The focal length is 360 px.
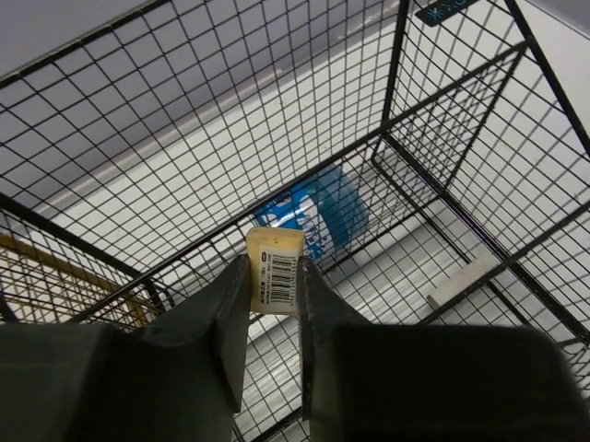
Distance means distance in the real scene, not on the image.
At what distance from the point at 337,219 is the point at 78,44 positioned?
17.5 centimetres

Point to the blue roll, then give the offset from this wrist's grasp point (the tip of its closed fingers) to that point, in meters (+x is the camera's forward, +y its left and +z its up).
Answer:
(318, 216), offset (0.097, -0.026, 0.022)

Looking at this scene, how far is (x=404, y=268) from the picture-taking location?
321mm

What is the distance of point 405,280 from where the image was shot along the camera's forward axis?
317 mm

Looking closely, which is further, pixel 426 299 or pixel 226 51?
pixel 226 51

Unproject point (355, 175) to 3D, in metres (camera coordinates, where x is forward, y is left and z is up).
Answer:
(0.357, -0.066, 0.048)

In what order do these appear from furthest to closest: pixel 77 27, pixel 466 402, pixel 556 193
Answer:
pixel 556 193 > pixel 77 27 > pixel 466 402

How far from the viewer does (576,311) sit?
292mm

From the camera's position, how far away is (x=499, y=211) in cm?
33.2

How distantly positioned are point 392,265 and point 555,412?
303mm

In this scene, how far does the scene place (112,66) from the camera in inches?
13.00

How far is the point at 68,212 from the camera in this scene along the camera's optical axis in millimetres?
391

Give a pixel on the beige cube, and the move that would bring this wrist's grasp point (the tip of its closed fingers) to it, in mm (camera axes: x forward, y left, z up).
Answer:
(275, 247), offset (-18, -1, 9)

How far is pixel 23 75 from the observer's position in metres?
0.13

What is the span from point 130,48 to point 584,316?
0.45 meters

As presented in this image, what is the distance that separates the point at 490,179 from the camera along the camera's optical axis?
346mm

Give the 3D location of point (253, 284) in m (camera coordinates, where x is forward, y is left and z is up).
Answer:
(0.136, 0.013, -0.022)

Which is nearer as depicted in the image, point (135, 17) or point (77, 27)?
point (135, 17)

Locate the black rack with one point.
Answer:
(442, 120)
